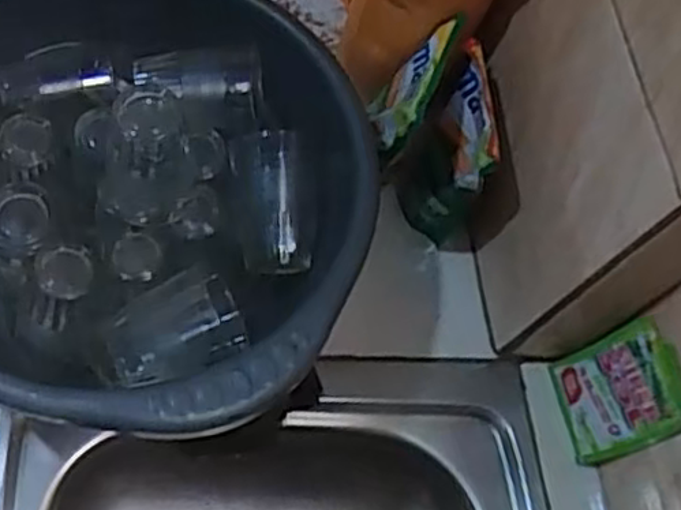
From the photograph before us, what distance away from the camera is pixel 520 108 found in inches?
26.13

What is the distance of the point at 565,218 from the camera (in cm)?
59.2

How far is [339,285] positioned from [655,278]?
0.663 ft

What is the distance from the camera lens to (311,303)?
0.511m

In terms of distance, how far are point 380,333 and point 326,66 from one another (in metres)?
0.223

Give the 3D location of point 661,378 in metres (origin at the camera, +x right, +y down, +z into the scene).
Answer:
(0.200, 0.076, 0.600)

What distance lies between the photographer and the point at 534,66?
2.141ft

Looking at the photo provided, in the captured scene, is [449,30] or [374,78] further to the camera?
[374,78]

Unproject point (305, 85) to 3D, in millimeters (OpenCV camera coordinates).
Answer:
(-26, -124, 587)

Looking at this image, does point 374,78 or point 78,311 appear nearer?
point 78,311

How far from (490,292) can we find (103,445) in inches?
13.11

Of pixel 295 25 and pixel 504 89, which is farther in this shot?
pixel 504 89

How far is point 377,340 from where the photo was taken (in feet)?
2.225

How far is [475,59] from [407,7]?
0.067 meters

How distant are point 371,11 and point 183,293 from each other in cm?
29.4

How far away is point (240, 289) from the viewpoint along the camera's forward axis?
0.611 meters

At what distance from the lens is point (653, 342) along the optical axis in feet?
1.976

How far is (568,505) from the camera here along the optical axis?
667 millimetres

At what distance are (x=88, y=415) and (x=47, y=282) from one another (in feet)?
0.378

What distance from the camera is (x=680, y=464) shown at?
23.11 inches

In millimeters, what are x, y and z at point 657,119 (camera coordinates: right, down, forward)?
(170, -78, 492)
